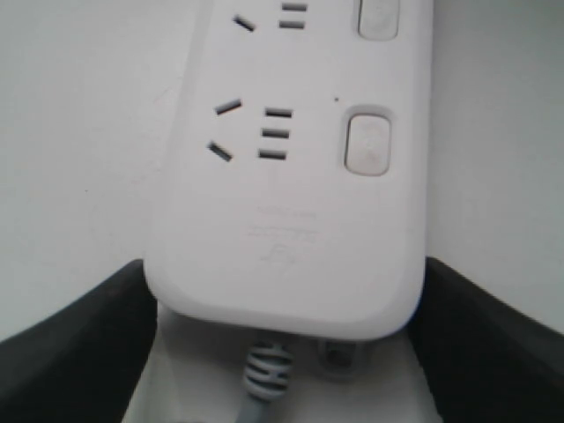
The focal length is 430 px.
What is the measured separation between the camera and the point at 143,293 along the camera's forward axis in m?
0.09

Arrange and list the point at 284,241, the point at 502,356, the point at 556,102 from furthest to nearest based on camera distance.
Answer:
the point at 556,102
the point at 284,241
the point at 502,356

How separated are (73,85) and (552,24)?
0.582 feet

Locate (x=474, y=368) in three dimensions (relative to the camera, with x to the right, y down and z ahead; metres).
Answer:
(0.030, 0.028, 0.068)

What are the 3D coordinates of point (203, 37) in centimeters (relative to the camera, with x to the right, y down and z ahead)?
(-2.2, -4.3, 12.2)

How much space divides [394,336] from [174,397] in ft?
0.21

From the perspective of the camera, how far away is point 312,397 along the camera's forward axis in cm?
12.1

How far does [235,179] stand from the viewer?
10.5cm

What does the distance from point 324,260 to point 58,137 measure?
11.0 centimetres

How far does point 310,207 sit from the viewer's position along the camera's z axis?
0.331 ft

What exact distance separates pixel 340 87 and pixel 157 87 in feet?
0.25

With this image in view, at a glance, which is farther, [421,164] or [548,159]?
[548,159]

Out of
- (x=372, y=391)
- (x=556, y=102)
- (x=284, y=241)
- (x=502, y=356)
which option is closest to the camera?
(x=502, y=356)

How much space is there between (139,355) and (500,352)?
2.50 inches

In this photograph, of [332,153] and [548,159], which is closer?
[332,153]

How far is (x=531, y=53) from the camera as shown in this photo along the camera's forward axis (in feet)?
0.52

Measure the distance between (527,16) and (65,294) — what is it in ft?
0.61

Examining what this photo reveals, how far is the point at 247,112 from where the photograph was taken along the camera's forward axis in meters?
0.11

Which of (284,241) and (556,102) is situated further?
(556,102)

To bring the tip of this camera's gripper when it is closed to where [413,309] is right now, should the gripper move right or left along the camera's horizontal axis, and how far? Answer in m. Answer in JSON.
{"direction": "right", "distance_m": 0.027}

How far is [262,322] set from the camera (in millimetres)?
94

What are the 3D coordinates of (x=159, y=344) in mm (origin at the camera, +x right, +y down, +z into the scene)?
(-26, 33, 95)

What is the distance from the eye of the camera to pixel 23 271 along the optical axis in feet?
0.45

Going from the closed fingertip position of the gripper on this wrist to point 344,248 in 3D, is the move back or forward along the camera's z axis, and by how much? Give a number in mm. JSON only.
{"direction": "back", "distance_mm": 22}

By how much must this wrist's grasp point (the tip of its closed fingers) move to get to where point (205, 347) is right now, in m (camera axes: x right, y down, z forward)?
(-0.023, 0.014, 0.008)

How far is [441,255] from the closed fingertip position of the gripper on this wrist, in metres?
0.05

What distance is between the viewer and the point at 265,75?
0.12 m
